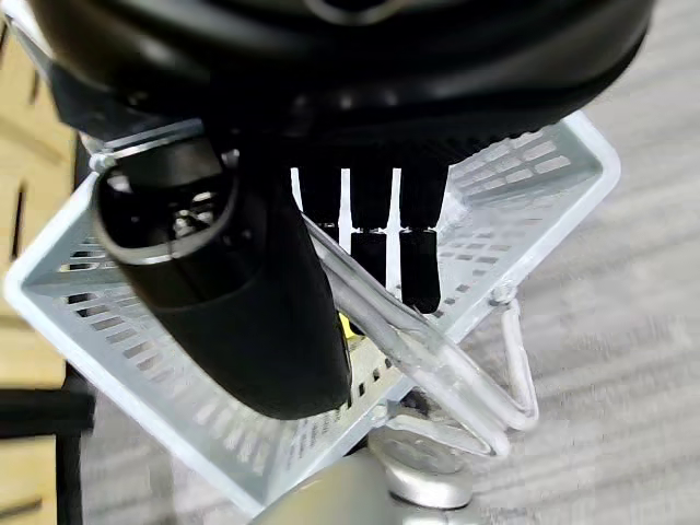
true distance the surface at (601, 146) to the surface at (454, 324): 16.9 cm
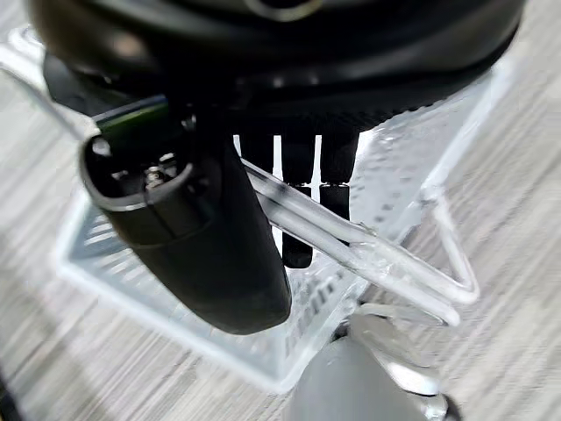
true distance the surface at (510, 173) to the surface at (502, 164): 2.4 cm
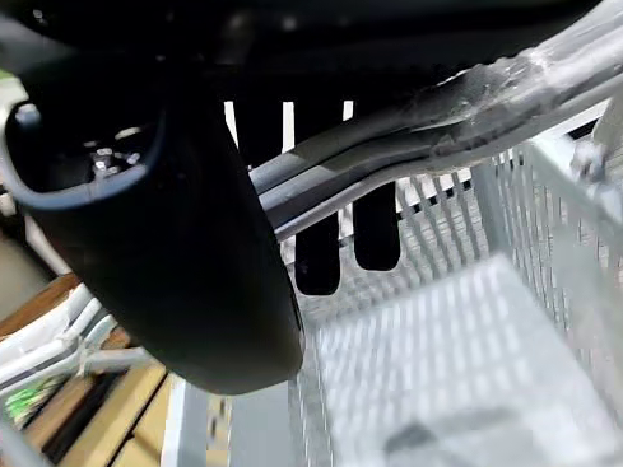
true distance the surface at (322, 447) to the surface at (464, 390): 12.3 cm
